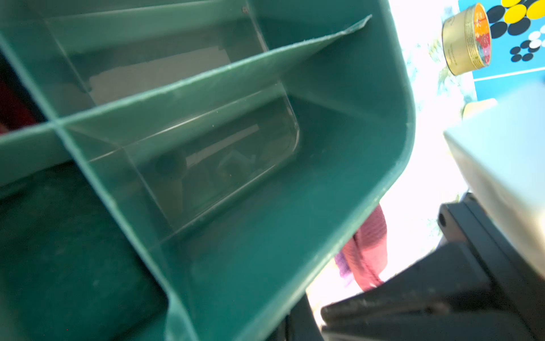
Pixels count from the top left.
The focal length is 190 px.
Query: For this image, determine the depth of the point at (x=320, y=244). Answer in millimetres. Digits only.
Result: 66
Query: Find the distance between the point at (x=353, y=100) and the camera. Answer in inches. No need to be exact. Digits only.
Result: 4
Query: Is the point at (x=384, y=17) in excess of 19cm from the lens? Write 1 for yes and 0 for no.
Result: 0
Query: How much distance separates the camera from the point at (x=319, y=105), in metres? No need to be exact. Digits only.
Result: 0.13
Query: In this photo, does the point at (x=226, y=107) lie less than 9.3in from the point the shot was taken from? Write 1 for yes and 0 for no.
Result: 1
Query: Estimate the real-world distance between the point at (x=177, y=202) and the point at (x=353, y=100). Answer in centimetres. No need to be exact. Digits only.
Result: 11
